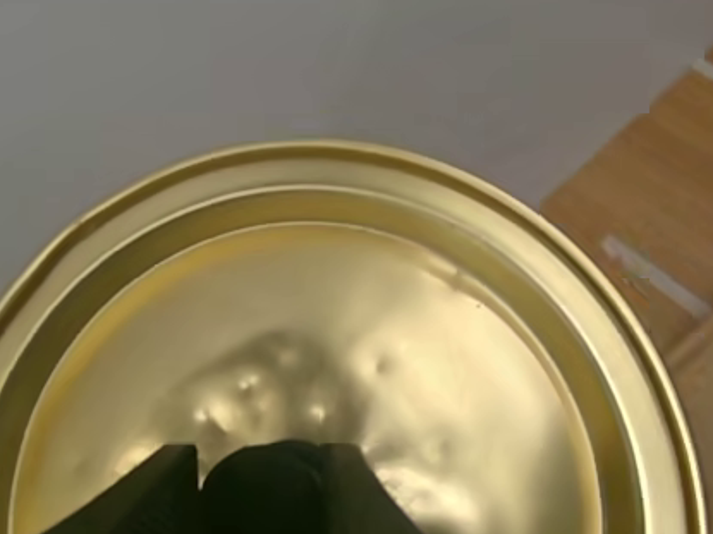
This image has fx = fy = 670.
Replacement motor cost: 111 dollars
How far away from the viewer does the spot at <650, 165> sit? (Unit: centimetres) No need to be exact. around 51 cm
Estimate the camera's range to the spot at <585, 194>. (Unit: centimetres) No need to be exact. around 52 cm
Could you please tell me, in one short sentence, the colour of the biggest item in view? It is a shiny gold colour.
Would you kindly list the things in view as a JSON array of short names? ["round metal tray or lid", "dark gripper", "grey surface", "wood-look surface"]
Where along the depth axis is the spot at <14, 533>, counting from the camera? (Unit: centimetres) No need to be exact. around 15 cm
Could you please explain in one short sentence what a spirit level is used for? A spirit level is used to check whether a surface is perfectly horizontal or vertical.
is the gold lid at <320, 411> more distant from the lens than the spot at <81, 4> no
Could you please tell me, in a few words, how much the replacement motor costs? 111 dollars
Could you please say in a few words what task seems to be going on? Handling a round metal tray or lid
